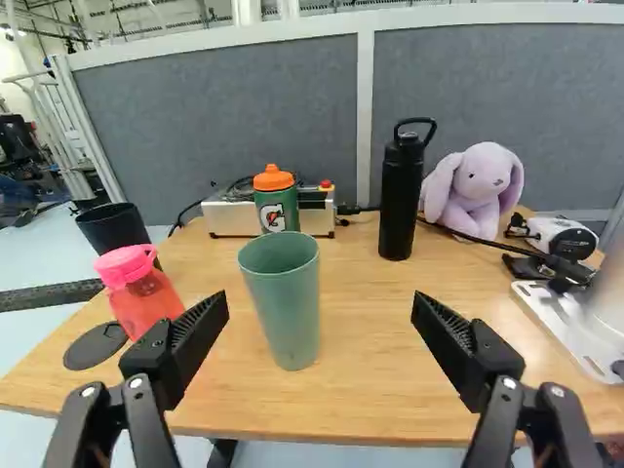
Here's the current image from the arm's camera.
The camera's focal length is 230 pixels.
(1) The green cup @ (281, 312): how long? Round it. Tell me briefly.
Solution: The real-world length of the green cup @ (281, 312) comes to approximately 17 centimetres.
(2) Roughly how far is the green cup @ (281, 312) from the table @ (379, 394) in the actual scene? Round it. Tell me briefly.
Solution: Between the green cup @ (281, 312) and the table @ (379, 394), the distance is 15 centimetres.
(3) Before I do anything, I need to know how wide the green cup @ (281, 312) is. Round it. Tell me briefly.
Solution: To grasp the green cup @ (281, 312), the gripper must open about 7 centimetres.
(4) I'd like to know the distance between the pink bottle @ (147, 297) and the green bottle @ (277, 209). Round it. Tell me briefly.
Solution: The straight-line distance between the pink bottle @ (147, 297) and the green bottle @ (277, 209) is 21 centimetres.
